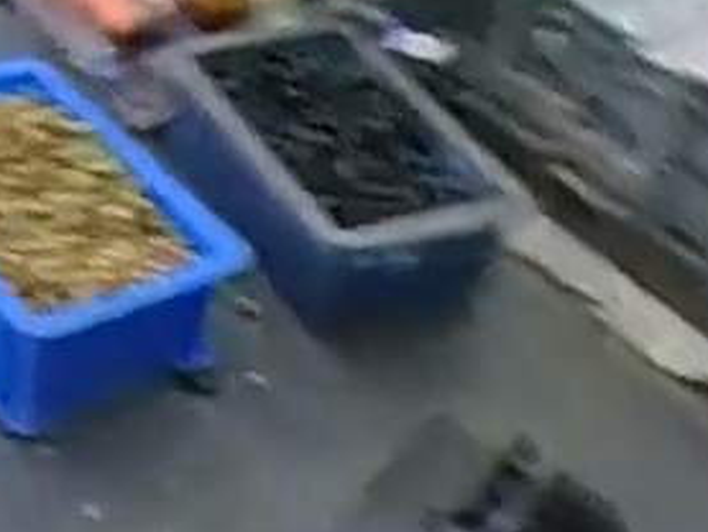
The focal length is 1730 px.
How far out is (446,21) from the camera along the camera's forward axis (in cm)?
80.9

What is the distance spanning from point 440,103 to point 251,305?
0.203 meters

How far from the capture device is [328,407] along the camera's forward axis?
2.134ft

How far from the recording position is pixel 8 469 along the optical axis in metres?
0.593

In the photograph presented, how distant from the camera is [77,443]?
60.9cm

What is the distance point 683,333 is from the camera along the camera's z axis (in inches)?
28.56

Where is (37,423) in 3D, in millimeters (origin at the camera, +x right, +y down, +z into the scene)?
(-112, 56, 606)

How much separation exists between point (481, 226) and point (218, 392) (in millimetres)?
121

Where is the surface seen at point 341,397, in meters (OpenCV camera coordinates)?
(-0.005, 0.049, 0.657)

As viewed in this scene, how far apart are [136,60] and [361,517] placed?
253 mm

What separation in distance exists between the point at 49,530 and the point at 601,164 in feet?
1.123

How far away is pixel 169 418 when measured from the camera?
2.064ft

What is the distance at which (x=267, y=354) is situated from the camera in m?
0.666

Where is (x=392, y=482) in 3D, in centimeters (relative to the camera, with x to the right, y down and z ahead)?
(1.3, 7.6, 61.9)

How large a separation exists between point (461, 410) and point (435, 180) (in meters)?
0.105

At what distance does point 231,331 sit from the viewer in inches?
26.39

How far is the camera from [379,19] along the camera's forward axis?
0.818 meters
